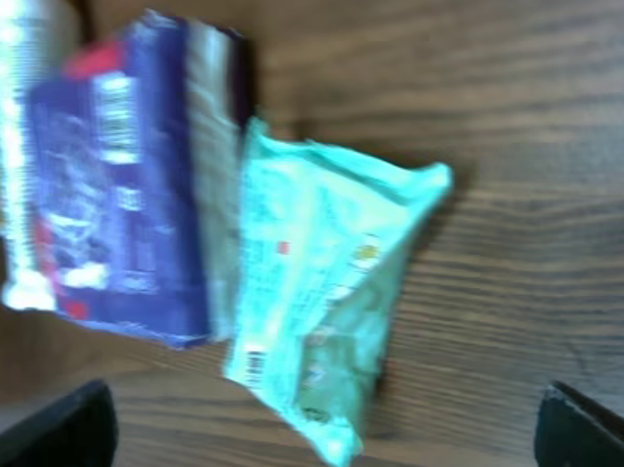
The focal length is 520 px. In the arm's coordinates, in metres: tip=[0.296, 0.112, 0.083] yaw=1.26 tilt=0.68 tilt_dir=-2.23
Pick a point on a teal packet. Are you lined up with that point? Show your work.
Teal packet: pixel (336, 206)
Going straight down, the gripper lands at: (500, 277)
Error right in the picture ≈ -0.047 m
Error up in the picture ≈ 0.023 m
Picture right, in the arm's axes = (cos(yaw), sin(yaw)) = (cos(1.26), sin(1.26)) = (0.306, 0.952)
Picture up, in the arm's axes = (-sin(yaw), cos(yaw)) = (-0.952, 0.306)
Move = error right · picture right + error up · picture up = -0.047 · (0.306, 0.952) + 0.023 · (-0.952, 0.306) = (-0.036, -0.038) m
Target = tip + move = (0.296, 0.112) + (-0.036, -0.038) = (0.260, 0.074) m
Distance to move = √((-0.036)² + (-0.038)²) = 0.052 m
Lined up (within 0.02 m)? 0.052 ≥ 0.02, so no
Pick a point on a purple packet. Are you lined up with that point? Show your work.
Purple packet: pixel (135, 116)
Going straight down, the gripper lands at: (500, 277)
Error right in the picture ≈ -0.122 m
Error up in the picture ≈ 0.052 m
Picture right, in the arm's axes = (cos(yaw), sin(yaw)) = (cos(1.26), sin(1.26)) = (0.306, 0.952)
Picture up, in the arm's axes = (-sin(yaw), cos(yaw)) = (-0.952, 0.306)
Move = error right · picture right + error up · picture up = -0.122 · (0.306, 0.952) + 0.052 · (-0.952, 0.306) = (-0.087, -0.100) m
Target = tip + move = (0.296, 0.112) + (-0.087, -0.100) = (0.209, 0.012) m
Distance to move = √((-0.087)² + (-0.100)²) = 0.133 m
Lined up (within 0.02 m)? 0.133 ≥ 0.02, so no
